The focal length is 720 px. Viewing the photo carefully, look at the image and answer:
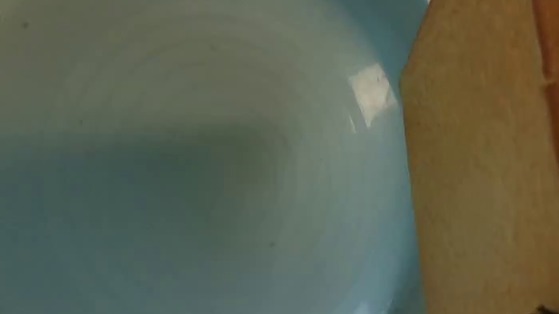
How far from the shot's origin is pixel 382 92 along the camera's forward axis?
269mm

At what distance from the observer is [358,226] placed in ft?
0.85

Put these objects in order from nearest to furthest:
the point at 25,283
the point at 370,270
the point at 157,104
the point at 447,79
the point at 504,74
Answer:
the point at 504,74 < the point at 447,79 < the point at 25,283 < the point at 157,104 < the point at 370,270

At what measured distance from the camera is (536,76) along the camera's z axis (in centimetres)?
11.6

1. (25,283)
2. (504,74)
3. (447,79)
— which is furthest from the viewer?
(25,283)

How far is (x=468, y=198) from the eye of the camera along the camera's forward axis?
0.16 metres

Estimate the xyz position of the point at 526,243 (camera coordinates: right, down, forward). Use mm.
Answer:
(44, 15, 126)

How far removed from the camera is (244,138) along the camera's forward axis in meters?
0.24

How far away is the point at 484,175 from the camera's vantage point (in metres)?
0.15

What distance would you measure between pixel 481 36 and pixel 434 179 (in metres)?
0.06

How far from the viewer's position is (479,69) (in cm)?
15.0

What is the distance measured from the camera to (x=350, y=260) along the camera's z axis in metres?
0.26

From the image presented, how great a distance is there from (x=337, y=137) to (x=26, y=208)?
0.352 feet

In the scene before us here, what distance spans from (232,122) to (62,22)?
0.06 meters

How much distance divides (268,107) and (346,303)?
0.07m

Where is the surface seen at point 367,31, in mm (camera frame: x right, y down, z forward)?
(33, -46, 269)

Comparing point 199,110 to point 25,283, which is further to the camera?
point 199,110

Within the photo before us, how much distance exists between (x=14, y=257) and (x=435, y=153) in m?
0.12

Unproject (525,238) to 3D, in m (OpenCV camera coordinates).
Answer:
(0.044, 0.014, 0.126)

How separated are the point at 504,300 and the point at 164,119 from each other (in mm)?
128

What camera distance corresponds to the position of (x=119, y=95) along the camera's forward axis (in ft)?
0.74

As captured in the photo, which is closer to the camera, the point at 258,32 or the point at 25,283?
the point at 25,283

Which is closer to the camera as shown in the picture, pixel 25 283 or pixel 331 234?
pixel 25 283
